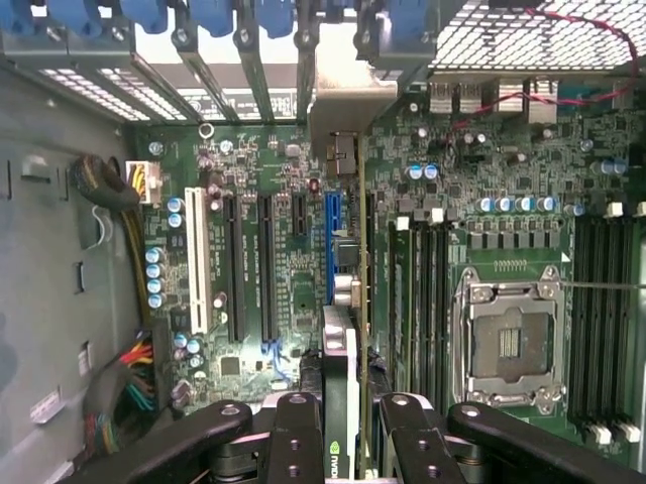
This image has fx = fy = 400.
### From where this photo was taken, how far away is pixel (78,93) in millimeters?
about 169 millimetres

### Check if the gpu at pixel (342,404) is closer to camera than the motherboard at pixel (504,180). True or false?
true

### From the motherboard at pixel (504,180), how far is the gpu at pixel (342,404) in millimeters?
about 189 millimetres

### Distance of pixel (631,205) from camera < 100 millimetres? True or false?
false

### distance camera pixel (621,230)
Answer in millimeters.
about 257 millimetres

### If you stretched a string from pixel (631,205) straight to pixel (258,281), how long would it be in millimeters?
about 236 millimetres

